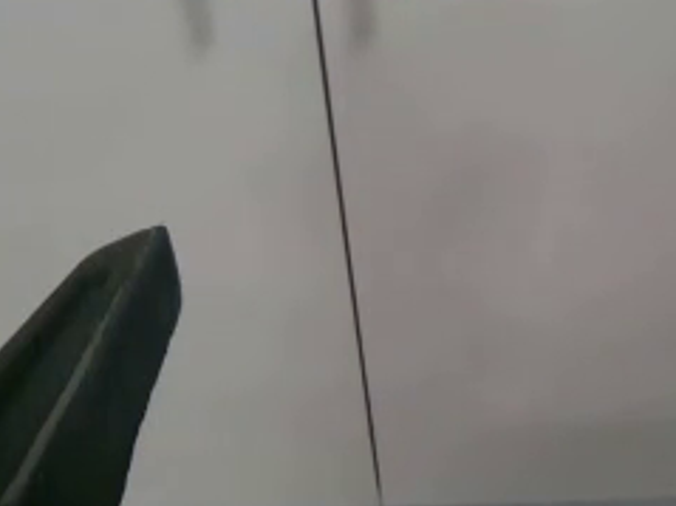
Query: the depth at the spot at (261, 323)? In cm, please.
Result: 62.9 centimetres
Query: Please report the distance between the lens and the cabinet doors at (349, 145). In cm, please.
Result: 53.1 centimetres
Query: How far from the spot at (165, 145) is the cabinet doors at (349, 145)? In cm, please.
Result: 10.3 centimetres
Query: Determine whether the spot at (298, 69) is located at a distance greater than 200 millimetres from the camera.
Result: Yes
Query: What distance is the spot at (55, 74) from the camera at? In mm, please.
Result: 512 millimetres
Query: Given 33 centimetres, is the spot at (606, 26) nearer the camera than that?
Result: No
